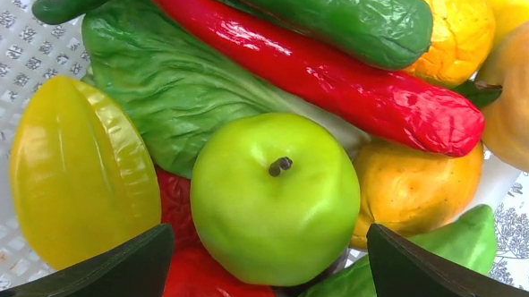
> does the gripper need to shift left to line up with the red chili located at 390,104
Nope.
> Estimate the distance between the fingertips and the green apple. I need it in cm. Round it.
Around 2 centimeters.
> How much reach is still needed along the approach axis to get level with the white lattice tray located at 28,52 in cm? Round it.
Around 7 centimeters.
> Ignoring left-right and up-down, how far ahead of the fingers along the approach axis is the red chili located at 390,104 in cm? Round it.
Around 4 centimeters.
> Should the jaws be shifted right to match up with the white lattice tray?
Nope.
